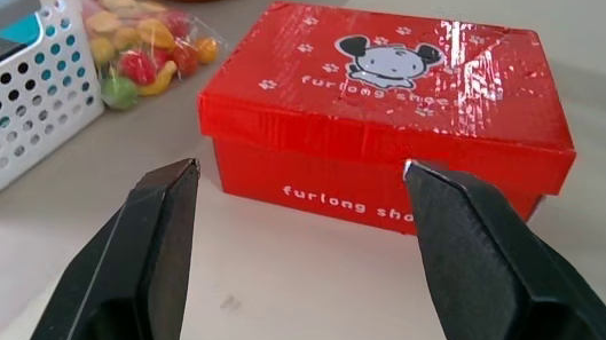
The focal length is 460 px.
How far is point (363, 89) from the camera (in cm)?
26.9
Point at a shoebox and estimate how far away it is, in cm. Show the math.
Position in the image: (391, 107)
Edges: (200, 101), (572, 142)
Apparent size = √((572 - 200)² + (142 - 101)²) = 374 px
Actual size ≈ 20.0 cm
Depth = focal length × actual size / apparent size = 460 × 20.0 / 374 = 24.6 cm
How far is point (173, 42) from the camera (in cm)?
42.4
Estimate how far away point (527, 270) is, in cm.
6.3
